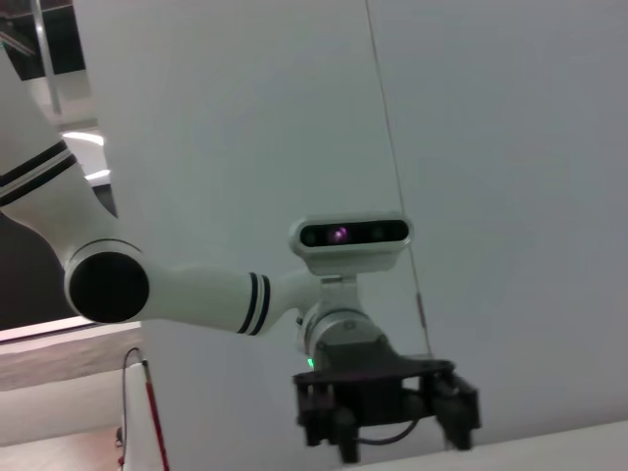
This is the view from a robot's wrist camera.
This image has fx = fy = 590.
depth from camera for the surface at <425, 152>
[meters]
0.755 meters
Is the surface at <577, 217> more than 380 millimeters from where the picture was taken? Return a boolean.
True
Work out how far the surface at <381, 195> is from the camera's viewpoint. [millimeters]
761 millimeters
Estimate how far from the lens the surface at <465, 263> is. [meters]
0.764 meters
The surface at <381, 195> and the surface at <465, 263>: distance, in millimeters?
139 millimeters
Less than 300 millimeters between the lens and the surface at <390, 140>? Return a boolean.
False
